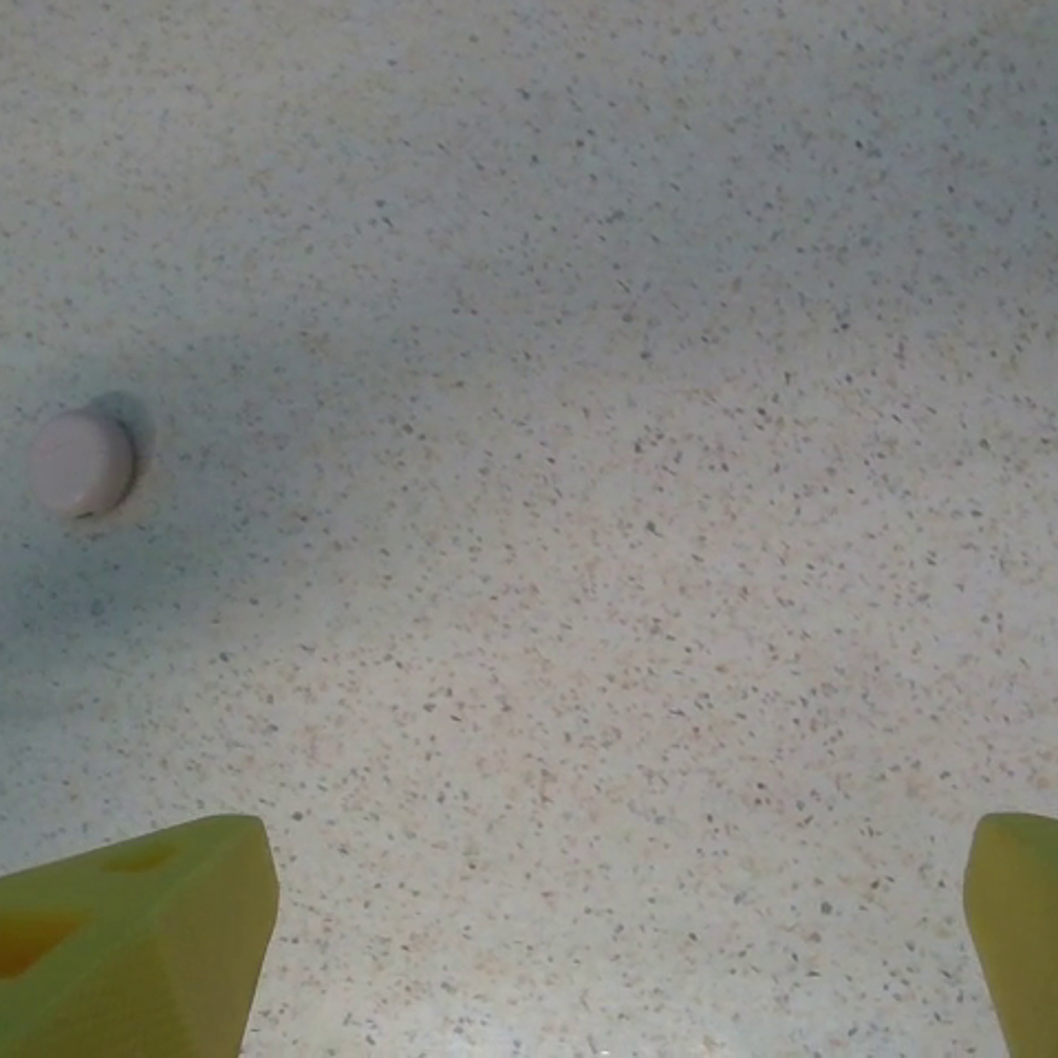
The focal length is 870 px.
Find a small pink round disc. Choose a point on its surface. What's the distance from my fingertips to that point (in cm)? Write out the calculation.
Where the fingertips would meet: at (617, 858), depth ≈ 9.3 cm
Small pink round disc: at (80, 457), depth ≈ 37.4 cm
Ahead = object depth - fingertip depth = 37.4 - 9.3 = 28.1 cm
Right of the fingertips ≈ -23.1 cm
Down from the fingertips ≈ -7.0 cm
Distance = √(ahead² + right² + down²) = √(28.1² + (-23.1)² + (-7.0)²) = 37.0 cm
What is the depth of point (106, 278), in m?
0.413
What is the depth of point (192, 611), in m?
0.370
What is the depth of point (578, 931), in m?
0.306
